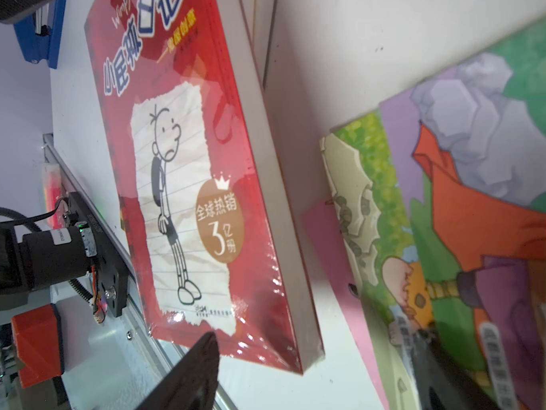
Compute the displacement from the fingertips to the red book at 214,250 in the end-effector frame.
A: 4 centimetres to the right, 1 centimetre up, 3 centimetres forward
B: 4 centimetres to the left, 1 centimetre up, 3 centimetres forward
B

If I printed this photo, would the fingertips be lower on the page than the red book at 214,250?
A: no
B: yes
B

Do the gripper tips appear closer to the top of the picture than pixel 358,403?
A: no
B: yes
B

